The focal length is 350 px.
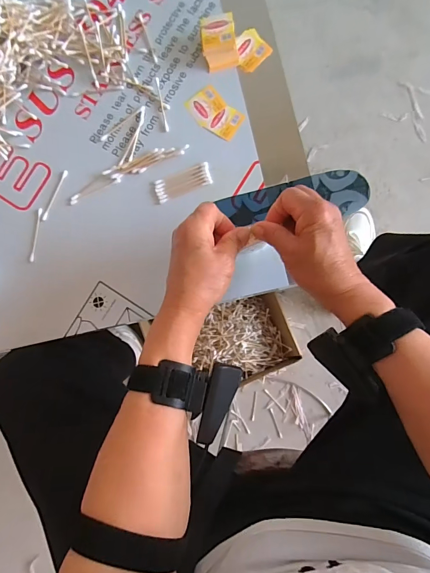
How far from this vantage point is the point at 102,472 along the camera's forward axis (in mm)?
263

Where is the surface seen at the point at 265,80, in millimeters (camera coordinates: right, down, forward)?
(64, -261, 443)

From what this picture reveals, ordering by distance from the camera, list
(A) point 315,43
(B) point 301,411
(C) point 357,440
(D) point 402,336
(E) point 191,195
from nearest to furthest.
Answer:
(D) point 402,336
(C) point 357,440
(E) point 191,195
(B) point 301,411
(A) point 315,43

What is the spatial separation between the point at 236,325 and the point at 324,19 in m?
0.836

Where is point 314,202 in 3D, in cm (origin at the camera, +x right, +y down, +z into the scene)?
(8.7, -7.3, 30.8)

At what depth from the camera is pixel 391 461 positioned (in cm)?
34.9

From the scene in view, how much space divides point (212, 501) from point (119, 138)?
0.443m

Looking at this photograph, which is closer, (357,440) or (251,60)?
(357,440)

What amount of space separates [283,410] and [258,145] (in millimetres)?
625

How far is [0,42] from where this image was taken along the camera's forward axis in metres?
0.432

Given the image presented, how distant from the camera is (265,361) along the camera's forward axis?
81.8cm

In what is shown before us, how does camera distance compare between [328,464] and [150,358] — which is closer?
[150,358]

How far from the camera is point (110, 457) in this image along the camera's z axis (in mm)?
265

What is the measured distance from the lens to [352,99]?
2.955 feet

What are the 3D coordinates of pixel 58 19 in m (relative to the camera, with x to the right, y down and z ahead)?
(-0.208, -0.354, 0.466)

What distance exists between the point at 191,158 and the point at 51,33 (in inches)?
9.89

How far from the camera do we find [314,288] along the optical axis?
308 millimetres

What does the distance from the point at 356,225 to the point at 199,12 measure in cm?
53.7

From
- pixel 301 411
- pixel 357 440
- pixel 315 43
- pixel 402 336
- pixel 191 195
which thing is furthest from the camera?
pixel 315 43

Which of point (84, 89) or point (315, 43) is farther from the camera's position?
point (315, 43)

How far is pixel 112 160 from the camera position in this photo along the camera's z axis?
0.455 m

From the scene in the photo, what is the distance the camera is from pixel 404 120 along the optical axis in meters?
0.874

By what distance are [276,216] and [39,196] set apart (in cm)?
31.8
